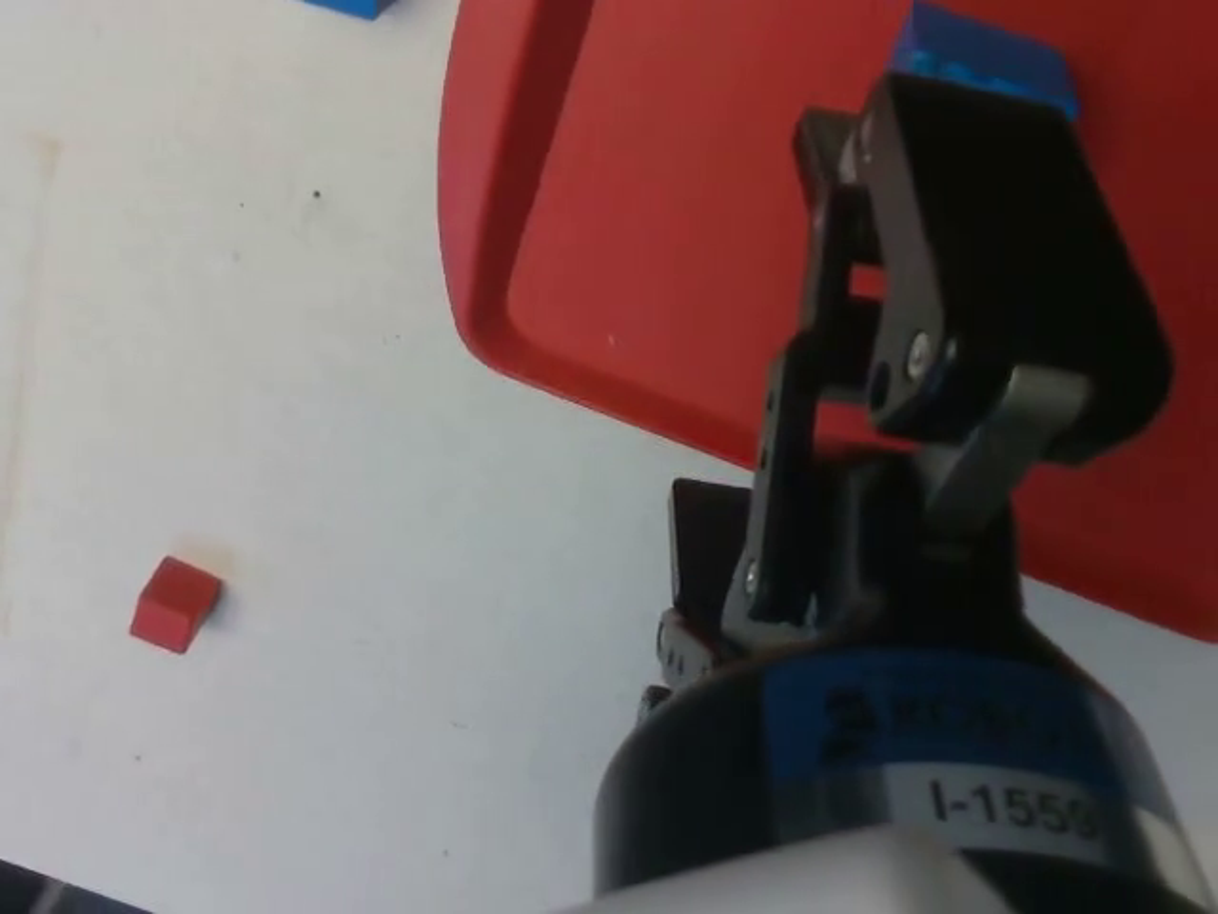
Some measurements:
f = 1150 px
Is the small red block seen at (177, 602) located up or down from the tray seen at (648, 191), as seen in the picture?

down

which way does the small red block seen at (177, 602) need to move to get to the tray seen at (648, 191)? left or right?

right

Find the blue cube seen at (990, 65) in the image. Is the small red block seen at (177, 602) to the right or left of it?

left

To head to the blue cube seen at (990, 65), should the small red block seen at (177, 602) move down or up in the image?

up

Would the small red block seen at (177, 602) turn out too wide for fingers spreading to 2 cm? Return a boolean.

True

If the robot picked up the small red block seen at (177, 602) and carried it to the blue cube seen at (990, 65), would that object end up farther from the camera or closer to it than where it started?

closer

